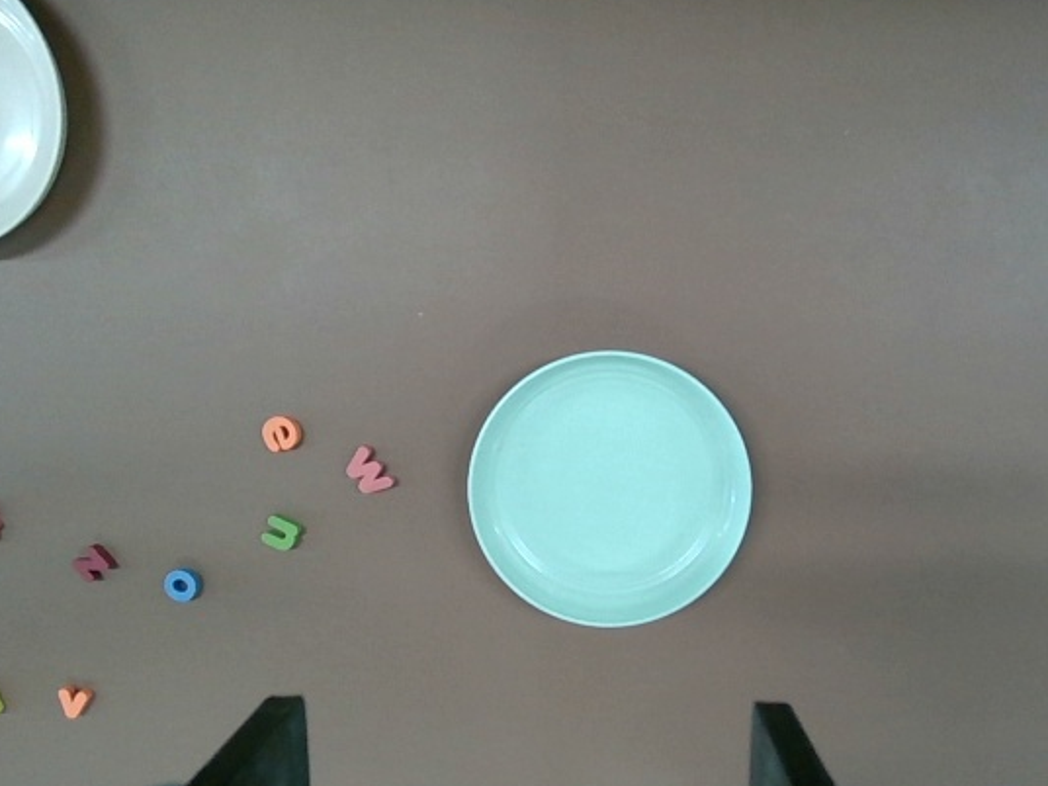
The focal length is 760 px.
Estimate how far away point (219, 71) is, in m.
0.515
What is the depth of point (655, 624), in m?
0.571
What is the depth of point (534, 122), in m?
0.513
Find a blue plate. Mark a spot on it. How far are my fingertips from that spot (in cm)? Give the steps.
Where the fingertips would meet: pixel (535, 718), depth ≈ 16.4 cm
Blue plate: pixel (609, 474), depth ≈ 54.7 cm
Forward = object depth - fingertip depth = 54.7 - 16.4 = 38.3 cm
Right of the fingertips ≈ 2.8 cm
Down from the fingertips ≈ -3.7 cm
Distance = √(forward² + right² + down²) = √(38.3² + 2.8² + (-3.7)²) = 38.6 cm
